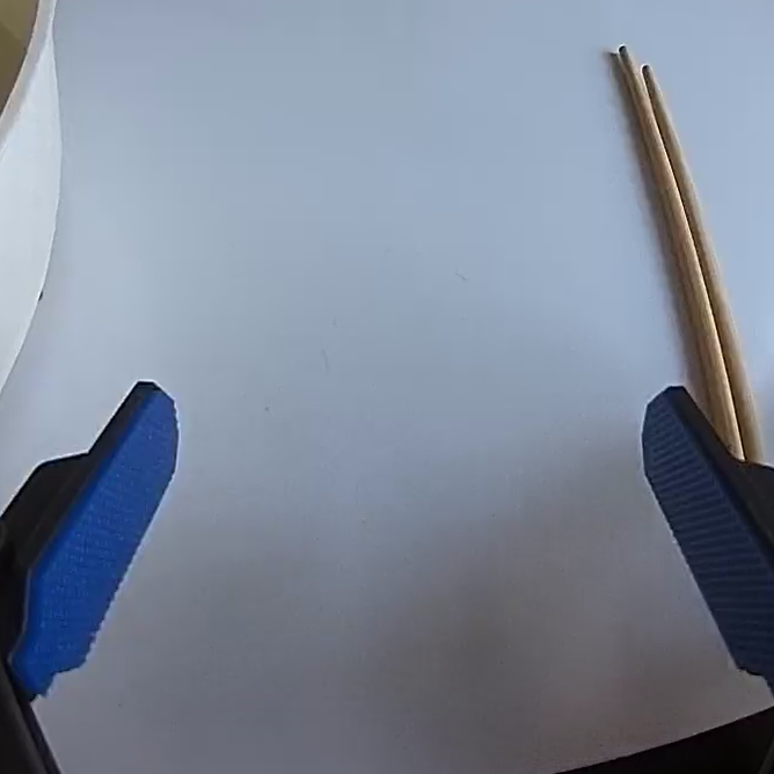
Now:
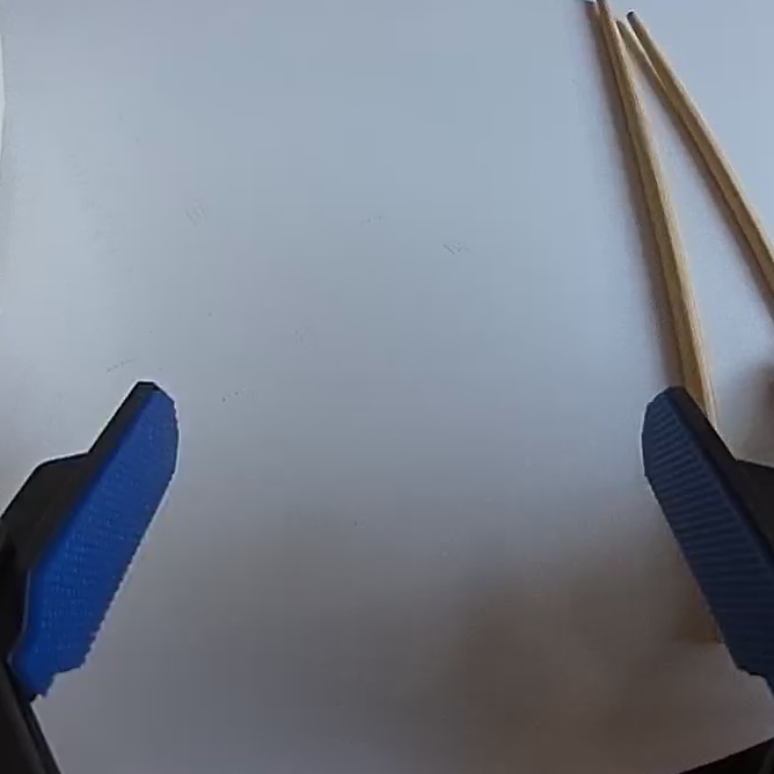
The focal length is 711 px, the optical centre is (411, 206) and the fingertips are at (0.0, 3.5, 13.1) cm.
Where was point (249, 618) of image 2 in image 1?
[269, 607]
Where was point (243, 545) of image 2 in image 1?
[265, 541]
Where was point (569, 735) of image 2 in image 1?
[571, 706]
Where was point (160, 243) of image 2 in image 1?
[200, 272]
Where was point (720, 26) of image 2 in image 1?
[717, 67]
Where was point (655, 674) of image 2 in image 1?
[653, 649]
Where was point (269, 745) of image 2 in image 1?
[284, 722]
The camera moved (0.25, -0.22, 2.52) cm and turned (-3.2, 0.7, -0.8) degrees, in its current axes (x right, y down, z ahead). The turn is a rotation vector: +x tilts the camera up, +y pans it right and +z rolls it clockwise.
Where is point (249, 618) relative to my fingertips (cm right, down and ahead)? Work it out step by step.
Match in image 1: (269, 607)
Lens distortion: too large to triangulate
Estimated depth: about 13.6 cm
Right of the camera: about -3.6 cm
Down from the camera: about 9.2 cm
From the fingertips = (right, down, depth) - fingertips = (-3.6, 9.2, 13.6) - (0.0, 3.5, 13.1) = (-3.6, 5.7, 0.5) cm
Between the fingers? no
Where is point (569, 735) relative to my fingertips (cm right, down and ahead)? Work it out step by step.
Match in image 1: (571, 706)
Lens distortion: too large to triangulate
Estimated depth: about 12.7 cm
Right of the camera: about 3.6 cm
Down from the camera: about 12.1 cm
From the fingertips = (right, down, depth) - fingertips = (3.6, 12.1, 12.7) - (0.0, 3.5, 13.1) = (3.6, 8.6, -0.4) cm
Between the fingers? no
